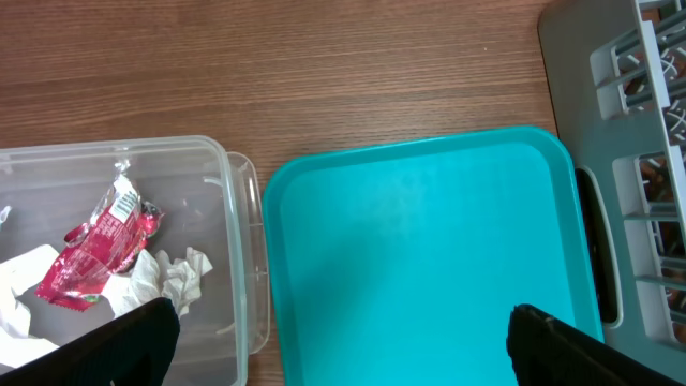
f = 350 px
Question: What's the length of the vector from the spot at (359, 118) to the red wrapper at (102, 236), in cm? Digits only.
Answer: 26

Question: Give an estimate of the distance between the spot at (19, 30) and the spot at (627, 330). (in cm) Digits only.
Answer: 64

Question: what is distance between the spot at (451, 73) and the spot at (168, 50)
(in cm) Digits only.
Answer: 29

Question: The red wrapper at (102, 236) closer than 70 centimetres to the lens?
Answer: Yes.

